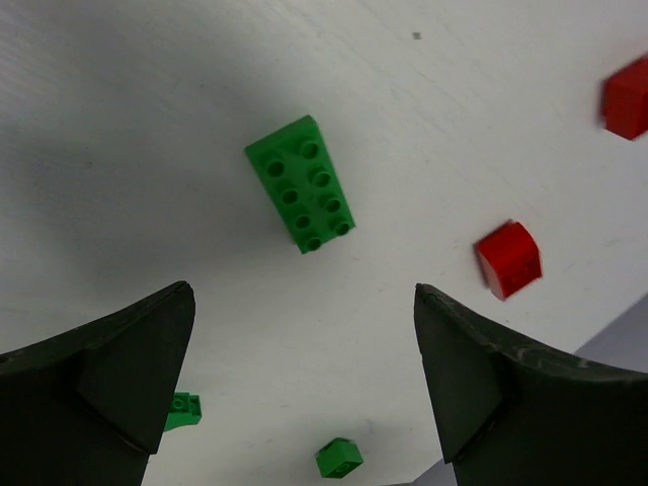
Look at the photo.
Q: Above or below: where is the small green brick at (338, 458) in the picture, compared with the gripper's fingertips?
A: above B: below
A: B
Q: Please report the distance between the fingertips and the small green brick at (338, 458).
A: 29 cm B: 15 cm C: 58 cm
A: A
